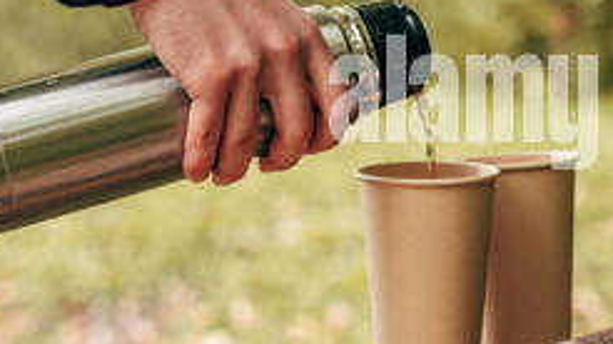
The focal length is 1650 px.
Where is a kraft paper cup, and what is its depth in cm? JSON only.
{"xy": [427, 270], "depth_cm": 97.4}
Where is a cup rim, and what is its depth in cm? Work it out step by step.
Location: (384, 178)
Endpoints: (355, 173), (499, 173)
Size in the image = 499 - 355 = 144 px
True size ~ 8.9 cm
Depth = focal length * true size / size in the image = 1650 * 8.9 / 144 = 102.0 cm
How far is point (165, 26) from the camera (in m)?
0.922
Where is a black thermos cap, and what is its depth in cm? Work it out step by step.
Location: (412, 48)
Endpoints: (384, 3), (409, 95)
Size in the image = sqrt((409 - 384)**2 + (95 - 3)**2) = 95 px
True size ~ 5.7 cm
Depth = focal length * true size / size in the image = 1650 * 5.7 / 95 = 99.0 cm
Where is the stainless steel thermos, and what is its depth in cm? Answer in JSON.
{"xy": [128, 120], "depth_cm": 94.0}
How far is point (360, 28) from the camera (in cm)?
97.6
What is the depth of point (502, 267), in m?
1.042
